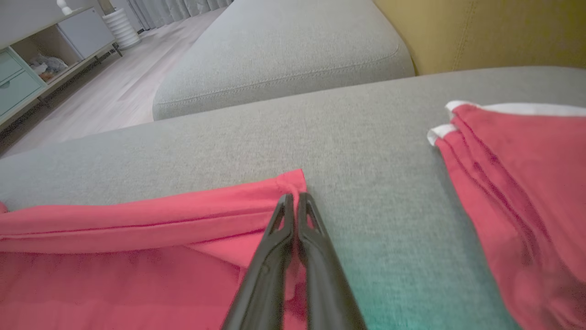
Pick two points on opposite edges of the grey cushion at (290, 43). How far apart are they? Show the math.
Physical size ≈ 47.6 cm
Opposite edges: (178, 63), (391, 26)
Apparent size = √((391 - 178)² + (63 - 26)²) = 216 px
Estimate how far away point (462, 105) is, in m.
0.15
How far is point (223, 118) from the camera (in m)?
0.28
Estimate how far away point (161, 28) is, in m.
2.94
